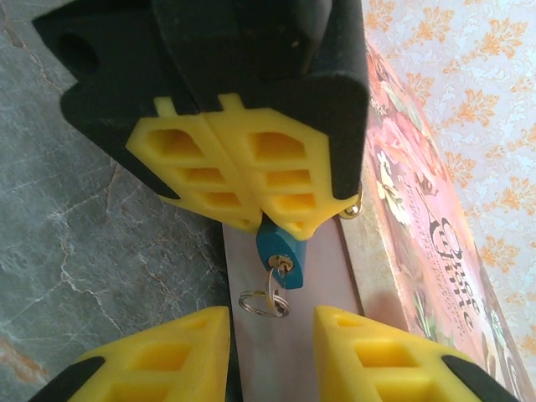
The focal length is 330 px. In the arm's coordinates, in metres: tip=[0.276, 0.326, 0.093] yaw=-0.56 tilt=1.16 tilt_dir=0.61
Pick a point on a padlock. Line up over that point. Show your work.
Padlock: pixel (276, 244)
Going straight down, the gripper lands at: (153, 347)
Offset right in the image: about -0.005 m (measured parallel to the ground, though from here the point appears right of the landing spot)
Offset up in the image: about 0.019 m
Image right, in the arm's axes = (cos(yaw), sin(yaw)) = (cos(-0.56), sin(-0.56)) = (0.847, -0.531)
Image up, in the arm's axes = (-sin(yaw), cos(yaw)) = (0.531, 0.847)
Move = offset right * image right + offset up * image up = -0.005 * (0.847, -0.531) + 0.019 * (0.531, 0.847) = (0.006, 0.019) m
New position = tip + move = (0.276, 0.326) + (0.006, 0.019) = (0.282, 0.345) m
Length of the move = sqrt(0.006^2 + 0.019^2) = 0.01992 m
Lined up before moving (within 0.02 m)? 0.01992 < 0.02, so yes
